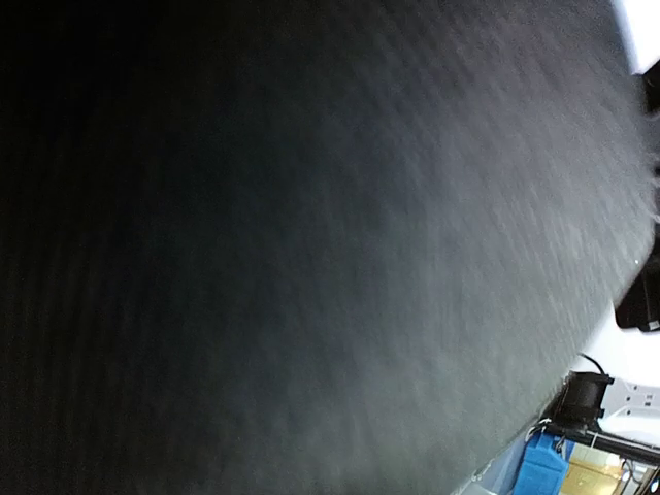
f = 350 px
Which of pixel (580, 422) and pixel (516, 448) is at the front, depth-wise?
pixel (580, 422)

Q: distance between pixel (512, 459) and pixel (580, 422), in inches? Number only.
12

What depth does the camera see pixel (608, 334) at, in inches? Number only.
21

